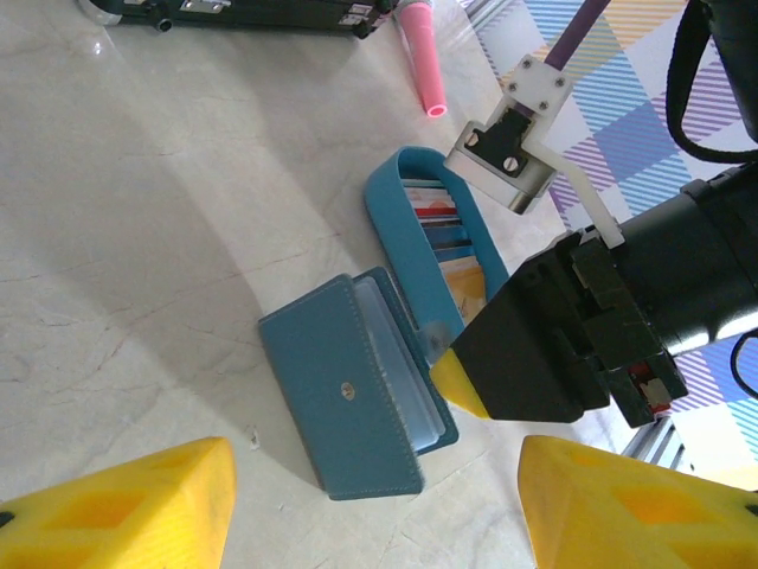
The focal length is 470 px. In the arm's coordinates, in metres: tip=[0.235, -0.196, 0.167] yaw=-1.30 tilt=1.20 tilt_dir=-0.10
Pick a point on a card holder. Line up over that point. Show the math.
Card holder: at (320, 340)
Going straight down, the gripper lands at: (120, 530)
Offset right in the image ≈ 0.052 m
Offset up in the image ≈ 0.081 m
Image right, in the arm's axes = (cos(yaw), sin(yaw)) = (cos(-1.30), sin(-1.30)) = (0.267, -0.964)
Image up, in the arm's axes = (-sin(yaw), cos(yaw)) = (0.964, 0.267)
Move = offset right * image right + offset up * image up = 0.052 * (0.267, -0.964) + 0.081 * (0.964, 0.267) = (0.092, -0.029) m
New position = tip + move = (0.235, -0.196) + (0.092, -0.029) = (0.327, -0.225) m
Distance to move = sqrt(0.092^2 + (-0.029)^2) = 0.096 m
Lined up already (within 0.02 m)? 0.096 >= 0.02, so no
